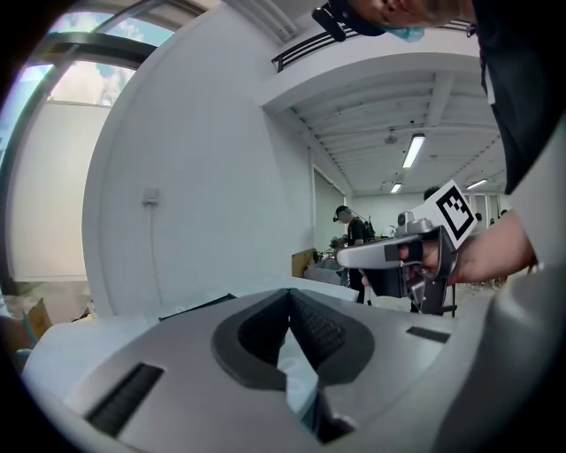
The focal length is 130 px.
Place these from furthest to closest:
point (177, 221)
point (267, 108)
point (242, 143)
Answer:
point (267, 108) → point (242, 143) → point (177, 221)

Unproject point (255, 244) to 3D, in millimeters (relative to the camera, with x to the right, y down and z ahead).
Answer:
(-259, 174, 1149)

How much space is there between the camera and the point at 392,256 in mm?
126

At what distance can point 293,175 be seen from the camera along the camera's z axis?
1.685m

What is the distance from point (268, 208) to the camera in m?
1.298

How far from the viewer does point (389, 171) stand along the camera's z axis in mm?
3126

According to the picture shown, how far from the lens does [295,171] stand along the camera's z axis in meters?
1.743

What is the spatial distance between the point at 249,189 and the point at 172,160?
627mm

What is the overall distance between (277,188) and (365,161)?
276.5cm

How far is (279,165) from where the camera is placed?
1.444 meters

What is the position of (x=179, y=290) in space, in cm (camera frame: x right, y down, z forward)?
(-63.0, 39.4, 62.8)

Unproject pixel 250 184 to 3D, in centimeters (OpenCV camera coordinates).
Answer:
(-29.4, -35.2, 111.5)

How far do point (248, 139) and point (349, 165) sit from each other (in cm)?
293.7

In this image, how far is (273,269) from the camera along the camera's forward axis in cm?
133.8

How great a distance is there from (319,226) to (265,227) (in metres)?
1.944

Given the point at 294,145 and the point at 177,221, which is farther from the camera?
the point at 294,145

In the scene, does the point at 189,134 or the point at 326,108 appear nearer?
the point at 189,134

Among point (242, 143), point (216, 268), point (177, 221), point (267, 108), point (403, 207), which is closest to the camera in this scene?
point (177, 221)

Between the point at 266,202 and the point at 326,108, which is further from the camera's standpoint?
the point at 326,108

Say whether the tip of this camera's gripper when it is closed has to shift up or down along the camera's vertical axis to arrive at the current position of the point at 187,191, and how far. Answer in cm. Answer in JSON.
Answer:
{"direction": "up", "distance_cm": 25.9}

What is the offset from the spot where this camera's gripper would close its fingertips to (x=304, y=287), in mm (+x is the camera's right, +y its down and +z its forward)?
(96, 269, 539)

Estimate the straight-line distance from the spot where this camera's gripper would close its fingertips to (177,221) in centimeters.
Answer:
84.0

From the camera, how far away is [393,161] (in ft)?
8.459

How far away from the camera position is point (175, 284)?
2.023ft

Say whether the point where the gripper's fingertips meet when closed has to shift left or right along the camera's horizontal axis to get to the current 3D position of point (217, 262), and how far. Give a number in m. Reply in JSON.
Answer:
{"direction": "left", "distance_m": 0.473}

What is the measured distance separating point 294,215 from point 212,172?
3.605 ft

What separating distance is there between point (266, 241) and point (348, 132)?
222.9 centimetres
